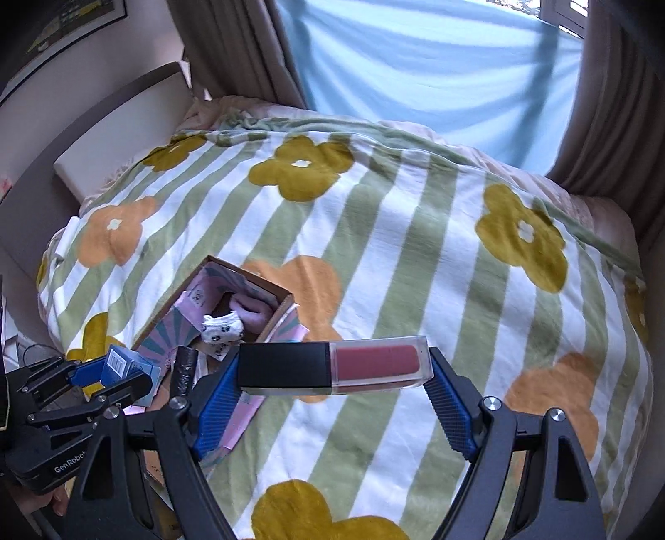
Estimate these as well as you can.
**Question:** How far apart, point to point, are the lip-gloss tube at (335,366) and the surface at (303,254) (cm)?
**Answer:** 39.4

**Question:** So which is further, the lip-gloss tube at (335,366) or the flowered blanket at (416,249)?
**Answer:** flowered blanket

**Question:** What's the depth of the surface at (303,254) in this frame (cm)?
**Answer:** 47.9

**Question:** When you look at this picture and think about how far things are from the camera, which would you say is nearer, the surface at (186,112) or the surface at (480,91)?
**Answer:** surface at (480,91)

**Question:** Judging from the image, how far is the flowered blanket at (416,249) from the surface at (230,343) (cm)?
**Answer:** 36.0

